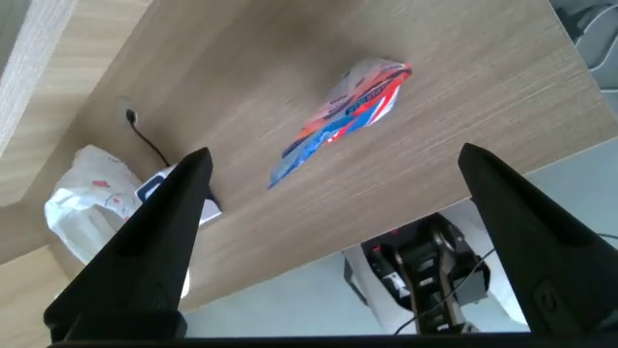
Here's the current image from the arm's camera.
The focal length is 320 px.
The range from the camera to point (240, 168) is 0.517 metres.
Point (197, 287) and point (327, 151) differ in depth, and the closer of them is point (327, 151).
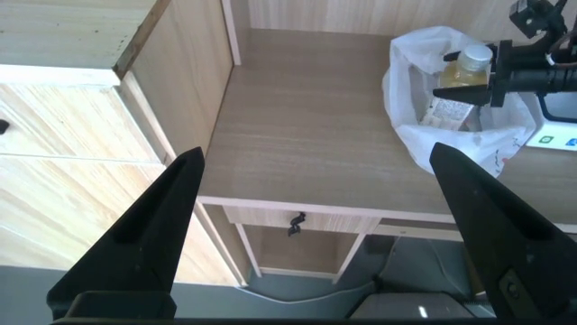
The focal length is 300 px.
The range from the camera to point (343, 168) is 0.520 metres.
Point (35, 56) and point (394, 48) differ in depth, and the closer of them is point (35, 56).
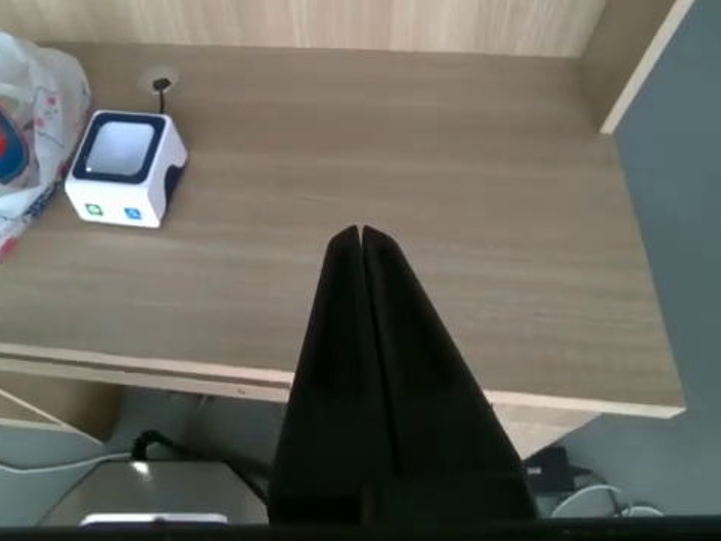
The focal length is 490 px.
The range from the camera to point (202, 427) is 1.105 metres.
